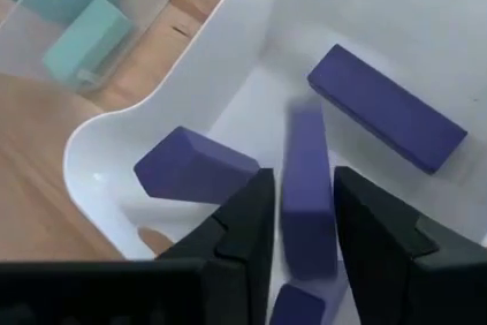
Find the distance between the purple bar seen at [306, 193] and the camera. Use centimeters. Return JSON. Answer: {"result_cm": 10.1}
How long do you think the long bar seen at [387, 123] is (centimeters)? Return JSON. Answer: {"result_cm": 7.5}
how far away is the long bar seen at [387, 123] from the camera in this shot
Use centimeters. Return JSON. Answer: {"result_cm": 17.5}
Is the breadth of the long bar seen at [387, 123] smaller than 1.4 centimetres? Return JSON. Answer: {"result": false}
